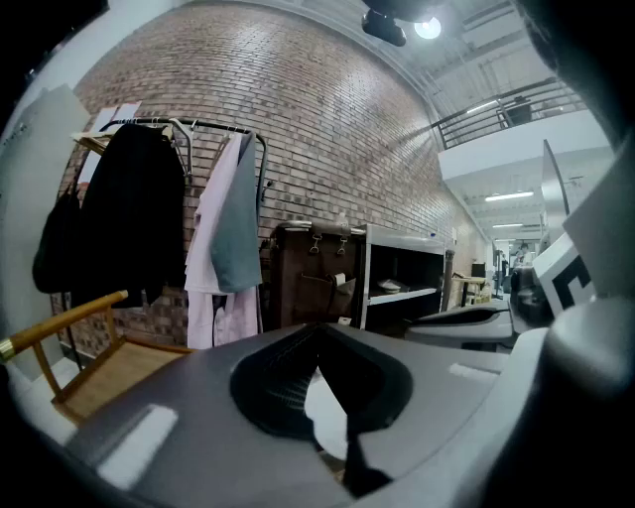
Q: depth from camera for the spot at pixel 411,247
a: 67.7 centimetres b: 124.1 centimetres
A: a
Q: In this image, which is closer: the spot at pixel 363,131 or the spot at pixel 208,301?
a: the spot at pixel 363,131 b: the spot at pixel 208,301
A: b
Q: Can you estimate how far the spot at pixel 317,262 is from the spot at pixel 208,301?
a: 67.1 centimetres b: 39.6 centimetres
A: b
